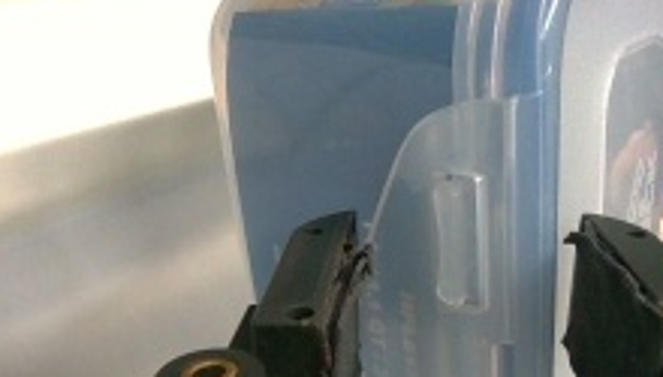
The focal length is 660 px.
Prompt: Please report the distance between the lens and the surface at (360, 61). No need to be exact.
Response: 11 cm

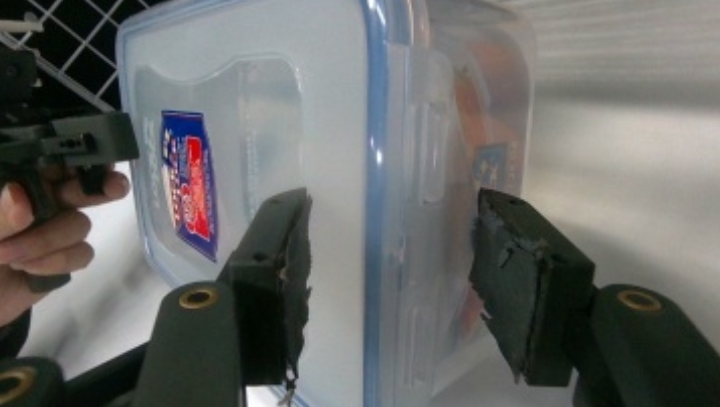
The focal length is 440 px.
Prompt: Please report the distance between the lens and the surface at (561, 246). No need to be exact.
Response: 8 cm

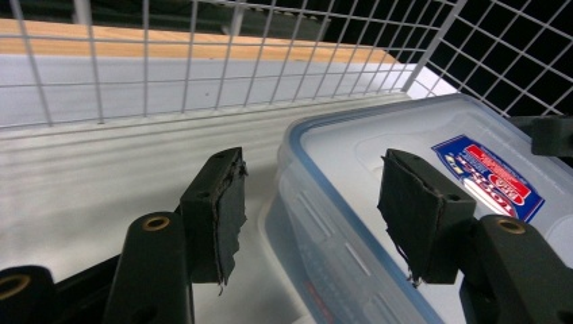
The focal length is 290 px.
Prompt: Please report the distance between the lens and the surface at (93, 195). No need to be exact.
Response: 15 cm

